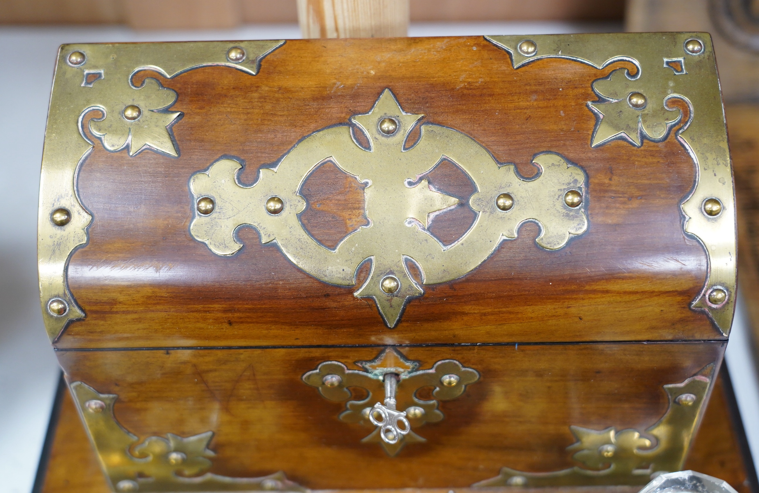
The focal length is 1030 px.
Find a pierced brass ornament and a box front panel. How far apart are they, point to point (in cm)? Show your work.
Pierced brass ornament: at (399, 219), depth ≈ 33.8 cm
Box front panel: at (445, 447), depth ≈ 37.9 cm
Difference in the image plane ≈ 8.5 cm
Depth difference = 37.9 - 33.8 = 4.1 cm
Total distance = sqrt(difference in the image plane^2 + depth difference^2) = sqrt(8.5^2 + 4.1^2) = 9.4 cm
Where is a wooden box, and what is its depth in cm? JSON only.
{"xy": [389, 261], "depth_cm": 33.7}
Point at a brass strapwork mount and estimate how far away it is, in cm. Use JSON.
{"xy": [394, 391], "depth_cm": 35.1}
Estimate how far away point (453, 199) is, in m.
0.34
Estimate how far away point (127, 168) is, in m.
0.34
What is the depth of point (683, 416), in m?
0.36
